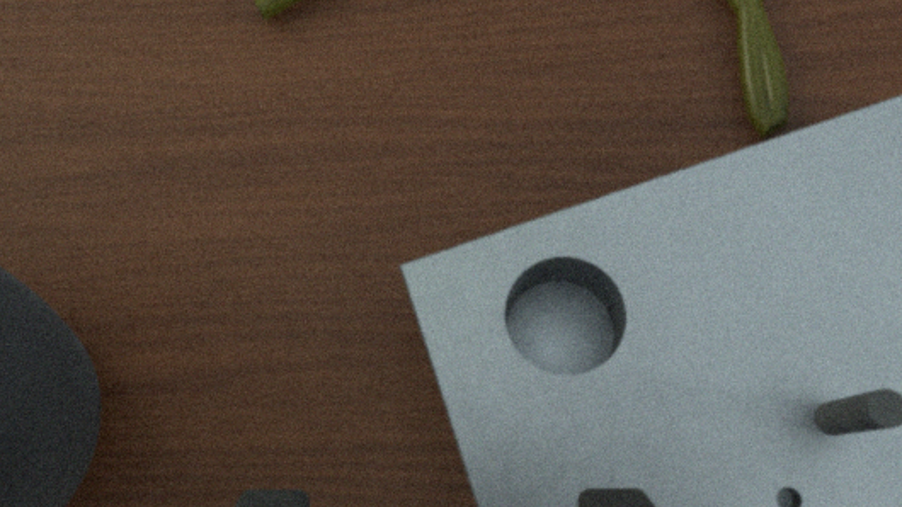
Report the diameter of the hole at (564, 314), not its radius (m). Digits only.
0.025
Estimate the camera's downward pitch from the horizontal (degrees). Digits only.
75
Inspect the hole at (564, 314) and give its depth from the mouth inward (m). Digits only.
0.024
